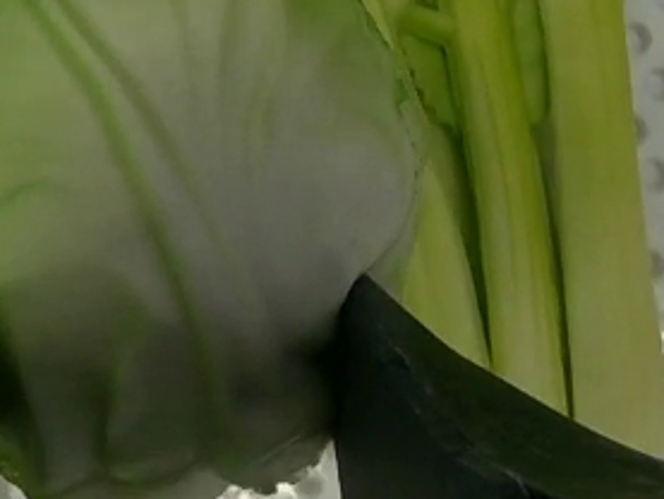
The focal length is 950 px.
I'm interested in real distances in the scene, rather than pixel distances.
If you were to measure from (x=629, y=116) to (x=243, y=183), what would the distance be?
0.11 m

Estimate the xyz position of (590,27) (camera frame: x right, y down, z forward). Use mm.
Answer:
(53, -46, 202)

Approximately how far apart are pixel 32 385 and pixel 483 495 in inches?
2.70

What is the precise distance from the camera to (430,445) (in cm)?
8.8

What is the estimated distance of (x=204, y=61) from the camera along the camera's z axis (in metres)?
0.12

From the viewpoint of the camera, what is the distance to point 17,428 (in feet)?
0.41

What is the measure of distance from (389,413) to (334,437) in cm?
3.7

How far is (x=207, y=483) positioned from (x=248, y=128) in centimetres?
5.1

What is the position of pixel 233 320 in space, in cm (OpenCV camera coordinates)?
(-1.3, 0.9, 12.6)

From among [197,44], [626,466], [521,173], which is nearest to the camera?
[626,466]

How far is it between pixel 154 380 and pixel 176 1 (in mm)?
50

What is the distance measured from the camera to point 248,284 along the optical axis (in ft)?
0.41

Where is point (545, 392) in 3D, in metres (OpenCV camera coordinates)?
(0.044, 0.030, 0.213)

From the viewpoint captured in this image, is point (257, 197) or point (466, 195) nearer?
point (257, 197)

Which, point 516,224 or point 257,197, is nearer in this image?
point 257,197

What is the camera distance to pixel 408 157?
143 mm

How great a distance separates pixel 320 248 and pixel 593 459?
0.185 feet

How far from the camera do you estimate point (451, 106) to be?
20.9 centimetres

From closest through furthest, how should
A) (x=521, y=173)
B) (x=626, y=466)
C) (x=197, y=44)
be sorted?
(x=626, y=466) < (x=197, y=44) < (x=521, y=173)

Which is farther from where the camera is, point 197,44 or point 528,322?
point 528,322

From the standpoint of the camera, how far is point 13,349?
120mm

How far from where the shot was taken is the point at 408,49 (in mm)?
208

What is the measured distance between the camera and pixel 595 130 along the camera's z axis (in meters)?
0.21
